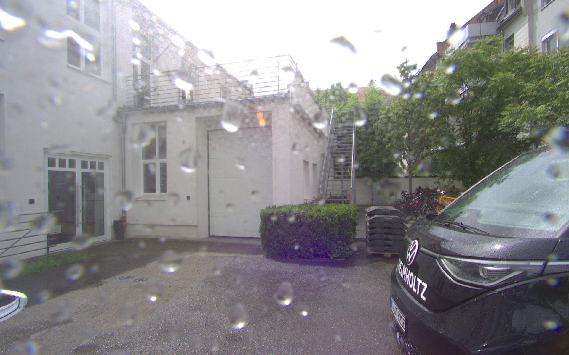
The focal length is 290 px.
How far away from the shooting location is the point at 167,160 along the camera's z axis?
31.6ft

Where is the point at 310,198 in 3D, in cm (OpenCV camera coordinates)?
(98, 56, 1097)

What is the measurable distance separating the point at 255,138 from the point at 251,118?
59cm

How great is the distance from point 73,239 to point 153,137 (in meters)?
3.99

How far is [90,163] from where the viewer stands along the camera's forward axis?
867 cm

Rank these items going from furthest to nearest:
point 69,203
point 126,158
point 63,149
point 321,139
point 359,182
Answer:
point 359,182 > point 321,139 > point 69,203 > point 126,158 > point 63,149

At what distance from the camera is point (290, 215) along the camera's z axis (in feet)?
19.7

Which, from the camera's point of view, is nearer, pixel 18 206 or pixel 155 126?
pixel 18 206

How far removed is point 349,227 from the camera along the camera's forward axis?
5.98 metres

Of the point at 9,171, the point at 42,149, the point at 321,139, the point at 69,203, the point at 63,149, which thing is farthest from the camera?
the point at 321,139

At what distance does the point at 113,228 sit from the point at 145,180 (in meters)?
1.77

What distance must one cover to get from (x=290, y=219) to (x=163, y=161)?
5760mm

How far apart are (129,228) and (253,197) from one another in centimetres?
428

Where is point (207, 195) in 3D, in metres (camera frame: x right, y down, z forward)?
(-2.51, 0.41, 9.48)

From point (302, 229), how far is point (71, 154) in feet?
22.7

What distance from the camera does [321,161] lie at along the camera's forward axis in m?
13.7

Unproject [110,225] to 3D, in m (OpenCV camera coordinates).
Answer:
(-5.54, 1.31, 9.26)

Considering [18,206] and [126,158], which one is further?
[126,158]

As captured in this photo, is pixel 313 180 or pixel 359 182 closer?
pixel 313 180

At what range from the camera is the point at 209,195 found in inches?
373

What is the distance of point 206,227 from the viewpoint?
938 cm

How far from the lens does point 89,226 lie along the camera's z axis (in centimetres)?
981

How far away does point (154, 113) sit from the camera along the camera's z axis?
933 cm
